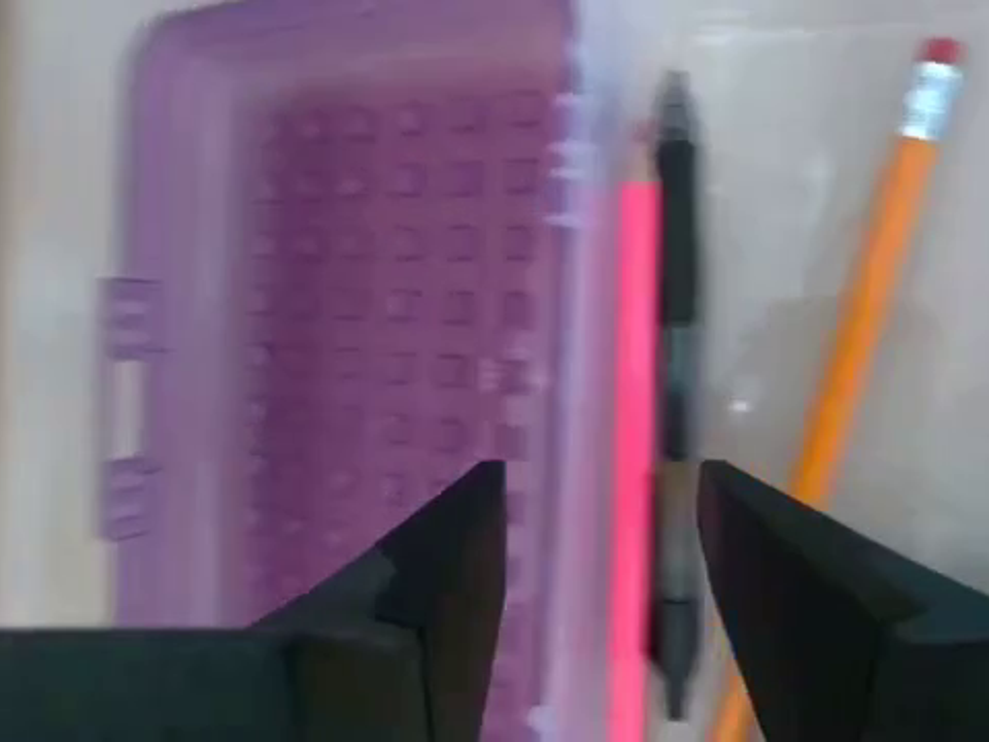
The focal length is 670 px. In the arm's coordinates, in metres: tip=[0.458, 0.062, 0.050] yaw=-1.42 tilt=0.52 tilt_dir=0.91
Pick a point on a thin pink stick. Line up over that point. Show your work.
Thin pink stick: at (633, 392)
Where the gripper would land: (650, 472)
Gap right in the picture: about -0.003 m
Gap up in the picture: about 0.017 m
Picture right, in the arm's axes = (cos(yaw), sin(yaw)) = (cos(-1.42), sin(-1.42)) = (0.150, -0.989)
Picture up, in the arm's axes = (-sin(yaw), cos(yaw)) = (0.989, 0.150)
Move = gap right * picture right + gap up * picture up = -0.003 * (0.150, -0.989) + 0.017 * (0.989, 0.150) = (0.016, 0.006) m
Target = tip + move = (0.458, 0.062) + (0.016, 0.006) = (0.474, 0.068) m
Length of the move = sqrt(0.016^2 + 0.006^2) = 0.017 m
Lined up to begin with (within 0.02 m)? 0.017 < 0.02, so yes
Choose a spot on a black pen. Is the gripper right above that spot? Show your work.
Black pen: at (674, 353)
Where the gripper would land: (650, 472)
Gap right in the picture: about 0.005 m
Gap up in the picture: about 0.026 m
Picture right, in the arm's axes = (cos(yaw), sin(yaw)) = (cos(-1.42), sin(-1.42)) = (0.150, -0.989)
Picture up, in the arm's axes = (-sin(yaw), cos(yaw)) = (0.989, 0.150)
Move = gap right * picture right + gap up * picture up = 0.005 * (0.150, -0.989) + 0.026 * (0.989, 0.150) = (0.026, -0.001) m
Target = tip + move = (0.458, 0.062) + (0.026, -0.001) = (0.484, 0.061) m
Length of the move = sqrt(0.026^2 + (-0.001)^2) = 0.026 m
Lined up (within 0.02 m)? 0.026 >= 0.02, so no
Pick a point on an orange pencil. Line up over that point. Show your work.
Orange pencil: at (849, 353)
Where the gripper would land: (650, 472)
Gap right in the picture: about 0.039 m
Gap up in the picture: about 0.024 m
Picture right, in the arm's axes = (cos(yaw), sin(yaw)) = (cos(-1.42), sin(-1.42)) = (0.150, -0.989)
Picture up, in the arm's axes = (-sin(yaw), cos(yaw)) = (0.989, 0.150)
Move = gap right * picture right + gap up * picture up = 0.039 * (0.150, -0.989) + 0.024 * (0.989, 0.150) = (0.030, -0.035) m
Target = tip + move = (0.458, 0.062) + (0.030, -0.035) = (0.488, 0.027) m
Length of the move = sqrt(0.030^2 + (-0.035)^2) = 0.046 m
Lined up to begin with (within 0.02 m)? 0.046 >= 0.02, so no
